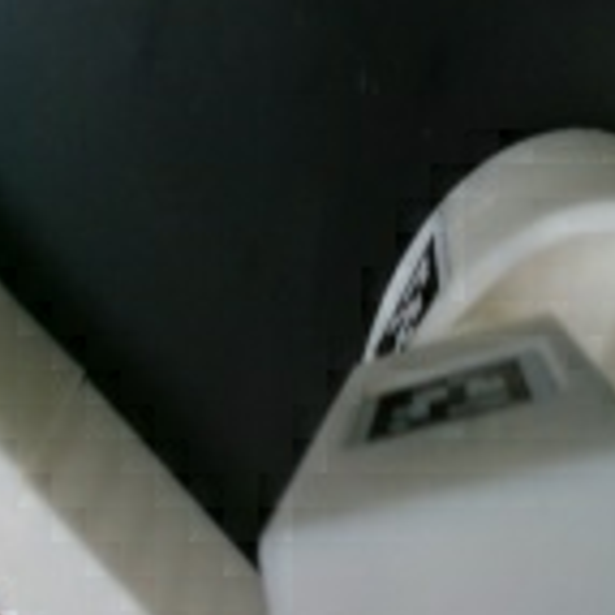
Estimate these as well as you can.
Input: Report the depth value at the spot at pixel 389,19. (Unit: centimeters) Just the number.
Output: 14.4
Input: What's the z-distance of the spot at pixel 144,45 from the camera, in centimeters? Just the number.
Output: 15.2
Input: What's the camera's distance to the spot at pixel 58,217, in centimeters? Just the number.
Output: 16.2
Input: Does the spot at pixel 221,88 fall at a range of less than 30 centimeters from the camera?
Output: yes
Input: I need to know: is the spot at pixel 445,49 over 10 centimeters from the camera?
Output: yes
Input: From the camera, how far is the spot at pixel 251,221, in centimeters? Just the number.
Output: 15.7
